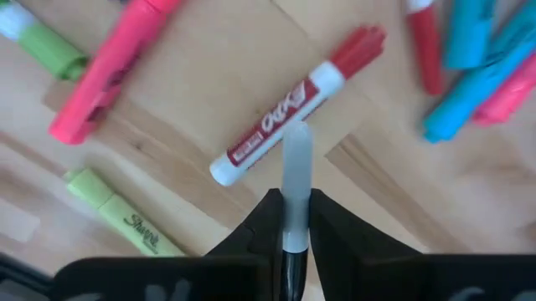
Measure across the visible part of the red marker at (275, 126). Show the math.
Actual size ≈ 12.2 cm
Endpoints: (217, 181), (381, 28)
Size in the image = √((381 - 217)² + (181 - 28)²) = 224 px
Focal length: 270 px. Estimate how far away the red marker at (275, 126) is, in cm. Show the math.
Depth = focal length × actual size / size in the image = 270 × 12.2 / 224 = 14.7 cm
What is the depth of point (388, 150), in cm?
17.4
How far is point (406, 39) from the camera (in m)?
0.146
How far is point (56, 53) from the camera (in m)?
0.138
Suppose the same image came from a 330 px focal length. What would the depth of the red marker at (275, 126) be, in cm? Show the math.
Depth = focal length × actual size / size in the image = 330 × 12.2 / 224 = 18.0 cm
